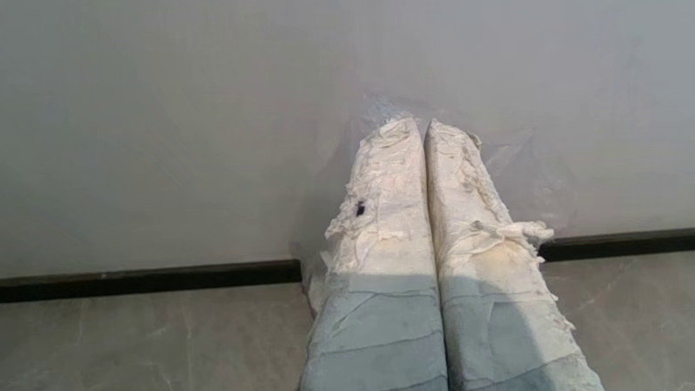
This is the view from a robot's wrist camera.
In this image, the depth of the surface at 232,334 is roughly 83.9cm.
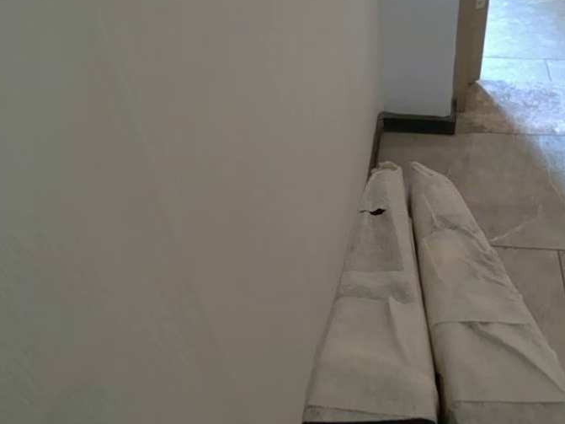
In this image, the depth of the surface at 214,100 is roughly 31.0cm.
